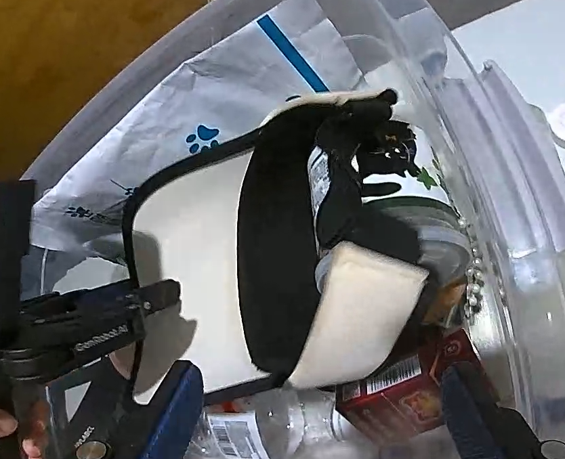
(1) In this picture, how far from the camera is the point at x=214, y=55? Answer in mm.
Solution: 214 millimeters.
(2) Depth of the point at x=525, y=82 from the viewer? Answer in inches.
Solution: 11.8 inches.
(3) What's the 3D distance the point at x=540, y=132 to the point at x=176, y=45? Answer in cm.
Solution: 19.0 centimeters.
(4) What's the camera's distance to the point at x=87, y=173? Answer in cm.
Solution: 26.8 centimeters.
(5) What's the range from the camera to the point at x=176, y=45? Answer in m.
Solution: 0.217 meters.
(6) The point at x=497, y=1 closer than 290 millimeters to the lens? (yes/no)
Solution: No.
